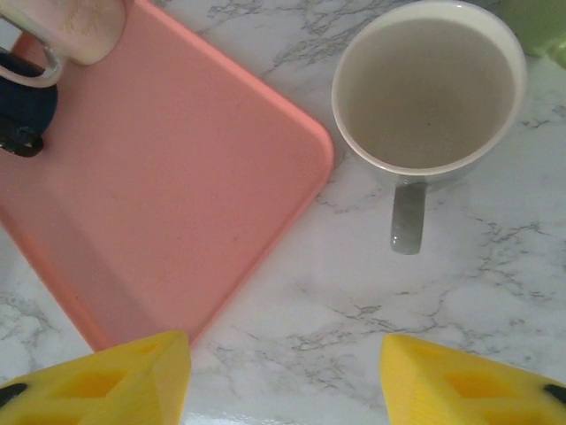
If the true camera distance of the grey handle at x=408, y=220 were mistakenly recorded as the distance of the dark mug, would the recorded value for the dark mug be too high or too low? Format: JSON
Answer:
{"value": "too low"}
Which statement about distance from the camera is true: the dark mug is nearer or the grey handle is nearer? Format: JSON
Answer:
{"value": "the grey handle is nearer"}
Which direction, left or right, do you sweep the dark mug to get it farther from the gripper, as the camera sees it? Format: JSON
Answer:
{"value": "left"}
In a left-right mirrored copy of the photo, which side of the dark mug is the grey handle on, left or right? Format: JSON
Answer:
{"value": "left"}
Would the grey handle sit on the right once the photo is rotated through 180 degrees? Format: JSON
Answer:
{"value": "no"}
